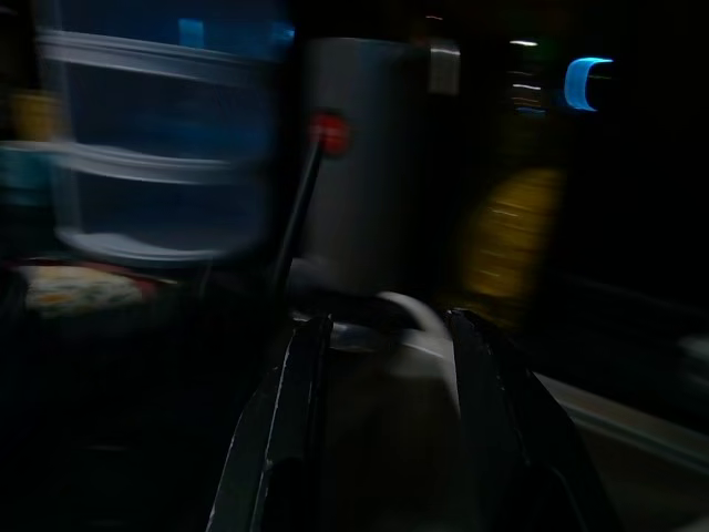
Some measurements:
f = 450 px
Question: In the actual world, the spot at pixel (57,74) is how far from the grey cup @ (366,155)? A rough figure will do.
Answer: around 32 centimeters

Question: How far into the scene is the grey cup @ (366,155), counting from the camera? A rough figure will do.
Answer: around 42 centimeters

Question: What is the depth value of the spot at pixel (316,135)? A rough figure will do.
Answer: around 44 centimeters

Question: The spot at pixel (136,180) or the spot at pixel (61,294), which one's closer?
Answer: the spot at pixel (61,294)

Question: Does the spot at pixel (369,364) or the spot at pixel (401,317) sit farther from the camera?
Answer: the spot at pixel (401,317)

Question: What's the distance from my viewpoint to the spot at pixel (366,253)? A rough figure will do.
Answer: around 46 centimeters

